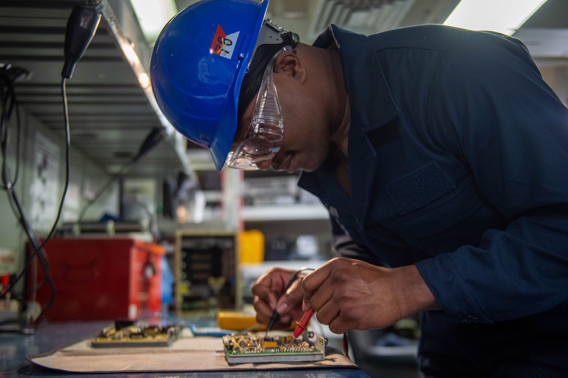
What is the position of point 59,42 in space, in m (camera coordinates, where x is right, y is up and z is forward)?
(-0.53, 0.35, 1.03)

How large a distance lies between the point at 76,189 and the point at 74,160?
14cm

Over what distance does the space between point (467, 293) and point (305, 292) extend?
11.0 inches

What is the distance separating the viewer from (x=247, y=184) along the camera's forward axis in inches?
132

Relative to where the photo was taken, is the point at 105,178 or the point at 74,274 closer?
the point at 74,274

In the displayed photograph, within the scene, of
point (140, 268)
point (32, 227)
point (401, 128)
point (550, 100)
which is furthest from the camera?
point (140, 268)

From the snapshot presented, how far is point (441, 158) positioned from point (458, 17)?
69 cm

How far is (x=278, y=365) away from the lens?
2.39 ft

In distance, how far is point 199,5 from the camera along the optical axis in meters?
0.91

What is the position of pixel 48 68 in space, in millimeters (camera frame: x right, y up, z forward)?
(-625, 319, 1148)

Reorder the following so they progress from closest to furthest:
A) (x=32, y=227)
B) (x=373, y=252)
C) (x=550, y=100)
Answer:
(x=550, y=100) < (x=373, y=252) < (x=32, y=227)

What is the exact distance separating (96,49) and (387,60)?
0.70 m

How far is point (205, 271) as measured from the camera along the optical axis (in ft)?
7.38

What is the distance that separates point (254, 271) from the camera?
2.87m

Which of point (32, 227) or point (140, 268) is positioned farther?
point (140, 268)

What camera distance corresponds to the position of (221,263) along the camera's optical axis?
2285 millimetres

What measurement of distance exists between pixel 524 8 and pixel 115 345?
134cm

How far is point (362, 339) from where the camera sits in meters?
2.44

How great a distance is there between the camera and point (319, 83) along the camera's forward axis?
3.24ft

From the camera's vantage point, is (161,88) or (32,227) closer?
(161,88)

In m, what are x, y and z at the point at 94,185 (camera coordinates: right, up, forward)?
(-0.94, 0.02, 2.15)

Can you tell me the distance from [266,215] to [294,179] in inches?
13.9

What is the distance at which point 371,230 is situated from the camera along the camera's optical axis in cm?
102
